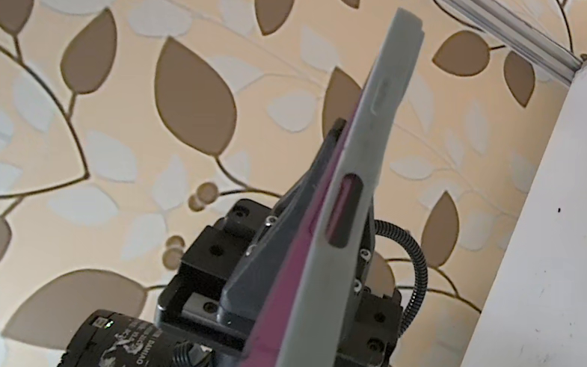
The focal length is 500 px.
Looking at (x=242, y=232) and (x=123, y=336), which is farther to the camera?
(x=123, y=336)

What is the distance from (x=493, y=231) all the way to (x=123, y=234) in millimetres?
523

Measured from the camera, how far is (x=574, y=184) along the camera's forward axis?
0.556 metres

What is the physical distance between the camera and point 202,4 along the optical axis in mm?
782

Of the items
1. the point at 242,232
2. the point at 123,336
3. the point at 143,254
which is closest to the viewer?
the point at 242,232

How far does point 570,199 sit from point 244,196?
44.3 centimetres

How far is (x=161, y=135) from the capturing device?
2.500 feet

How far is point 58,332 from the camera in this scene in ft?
2.409

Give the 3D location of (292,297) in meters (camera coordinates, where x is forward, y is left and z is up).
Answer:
(0.104, -0.001, -0.022)

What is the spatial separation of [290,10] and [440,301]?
464 mm

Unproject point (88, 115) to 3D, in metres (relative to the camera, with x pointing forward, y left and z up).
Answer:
(0.763, 0.243, 0.078)

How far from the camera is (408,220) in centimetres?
75.3

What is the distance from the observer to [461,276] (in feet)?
2.441

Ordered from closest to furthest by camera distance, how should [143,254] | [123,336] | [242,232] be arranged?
[242,232] < [123,336] < [143,254]

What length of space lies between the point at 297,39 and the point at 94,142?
0.295 m

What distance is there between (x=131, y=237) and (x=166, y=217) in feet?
0.156

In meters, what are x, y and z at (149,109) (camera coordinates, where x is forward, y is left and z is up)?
(0.766, 0.175, 0.089)

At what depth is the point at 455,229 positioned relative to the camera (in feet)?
2.468

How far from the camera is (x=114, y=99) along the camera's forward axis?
766mm

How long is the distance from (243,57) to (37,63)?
0.243 m

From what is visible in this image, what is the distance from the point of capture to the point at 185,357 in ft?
0.941

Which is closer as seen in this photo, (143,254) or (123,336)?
(123,336)
